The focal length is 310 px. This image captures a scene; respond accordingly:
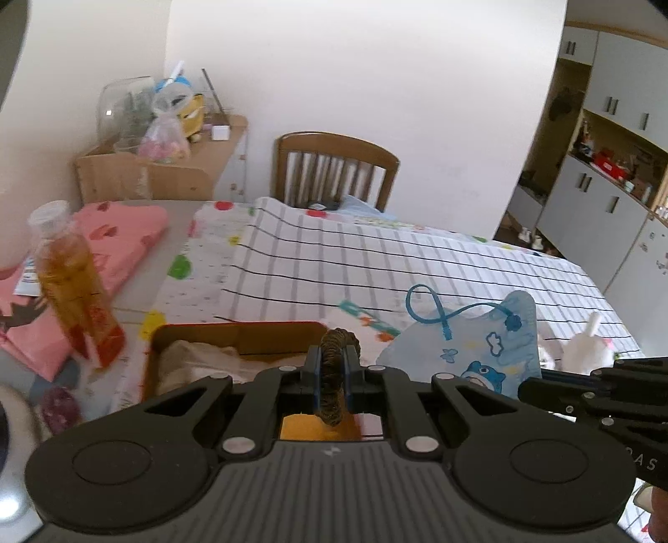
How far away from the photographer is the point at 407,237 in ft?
1.999

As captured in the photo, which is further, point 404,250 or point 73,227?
point 404,250

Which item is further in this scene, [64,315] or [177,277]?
[177,277]

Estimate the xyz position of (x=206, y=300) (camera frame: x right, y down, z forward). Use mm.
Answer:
(-168, 29, 393)

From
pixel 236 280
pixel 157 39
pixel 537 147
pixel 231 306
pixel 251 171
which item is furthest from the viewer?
pixel 537 147

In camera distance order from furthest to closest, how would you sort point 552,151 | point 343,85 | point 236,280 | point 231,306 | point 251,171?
point 552,151 → point 251,171 → point 343,85 → point 236,280 → point 231,306

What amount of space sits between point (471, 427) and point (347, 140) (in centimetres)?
112.0

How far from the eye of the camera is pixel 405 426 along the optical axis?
0.066 metres

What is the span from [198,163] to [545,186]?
9.851 ft

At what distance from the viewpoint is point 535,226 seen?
8.010ft

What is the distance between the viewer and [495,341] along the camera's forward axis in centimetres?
18.1

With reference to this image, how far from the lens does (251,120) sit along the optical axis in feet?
3.449

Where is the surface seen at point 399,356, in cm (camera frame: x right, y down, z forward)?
(4.5, 5.2, 20.3)

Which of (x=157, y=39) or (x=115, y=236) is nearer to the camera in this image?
(x=115, y=236)

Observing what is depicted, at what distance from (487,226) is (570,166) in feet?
4.852

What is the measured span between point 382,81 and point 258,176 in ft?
2.045

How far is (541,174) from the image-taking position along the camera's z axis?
2.473 m

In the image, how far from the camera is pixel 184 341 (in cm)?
28.9

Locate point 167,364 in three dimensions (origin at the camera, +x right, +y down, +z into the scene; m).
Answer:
(-0.164, 0.086, 0.274)

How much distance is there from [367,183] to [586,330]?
938mm

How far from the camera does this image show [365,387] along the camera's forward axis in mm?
100

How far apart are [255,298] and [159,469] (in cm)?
37.1

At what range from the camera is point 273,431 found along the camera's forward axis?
0.067m
